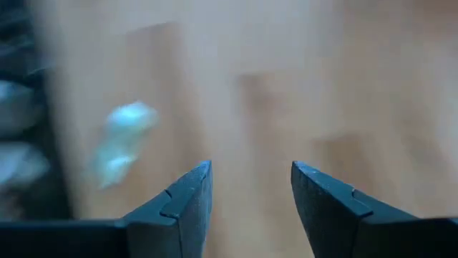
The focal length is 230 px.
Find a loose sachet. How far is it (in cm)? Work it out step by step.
Position in the image: (120, 140)
Edge pixels: (99, 184), (140, 101)
Size in the image = sqrt((140 - 99)**2 + (184 - 101)**2) = 93 px
True size ~ 7.0 cm
Depth = focal length * true size / size in the image = 230 * 7.0 / 93 = 17.3 cm
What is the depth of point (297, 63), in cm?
18.7
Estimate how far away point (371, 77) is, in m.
0.188
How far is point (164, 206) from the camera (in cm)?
6.5
